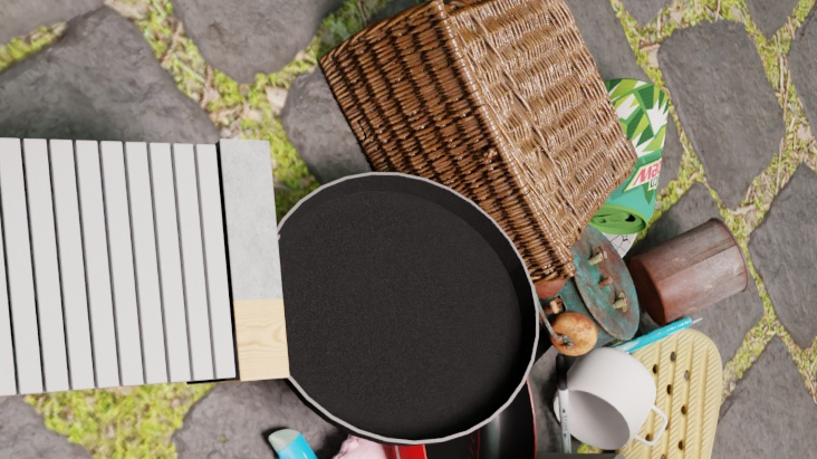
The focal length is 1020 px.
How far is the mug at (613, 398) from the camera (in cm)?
105.5
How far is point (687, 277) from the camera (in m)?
1.104
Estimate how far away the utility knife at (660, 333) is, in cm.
111.4
